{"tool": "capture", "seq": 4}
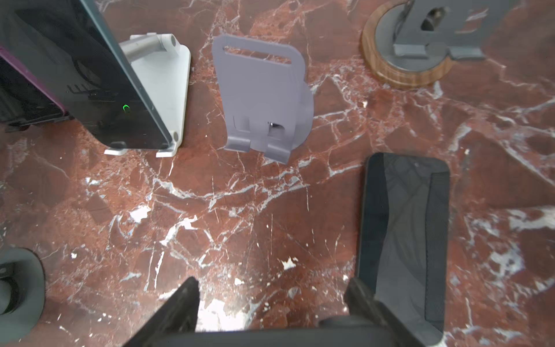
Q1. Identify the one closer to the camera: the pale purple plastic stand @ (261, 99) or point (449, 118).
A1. The pale purple plastic stand @ (261, 99).

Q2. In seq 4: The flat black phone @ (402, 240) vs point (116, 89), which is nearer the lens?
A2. Point (116, 89).

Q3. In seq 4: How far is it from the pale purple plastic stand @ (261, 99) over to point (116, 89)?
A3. 10.2 cm.

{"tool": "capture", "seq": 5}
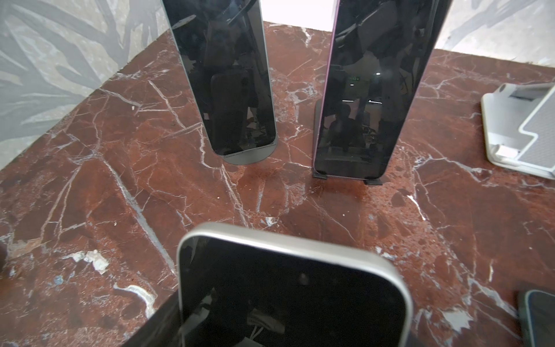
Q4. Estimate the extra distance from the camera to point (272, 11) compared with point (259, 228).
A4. 21.9 cm.

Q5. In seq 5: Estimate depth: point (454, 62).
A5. 30.6 cm.

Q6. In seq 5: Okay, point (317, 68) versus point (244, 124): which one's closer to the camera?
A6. Point (244, 124).

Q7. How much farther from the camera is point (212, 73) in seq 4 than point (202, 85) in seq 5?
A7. 4.5 cm.

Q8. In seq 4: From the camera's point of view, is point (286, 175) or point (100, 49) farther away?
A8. Point (286, 175).

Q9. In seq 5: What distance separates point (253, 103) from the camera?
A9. 18.9 cm.

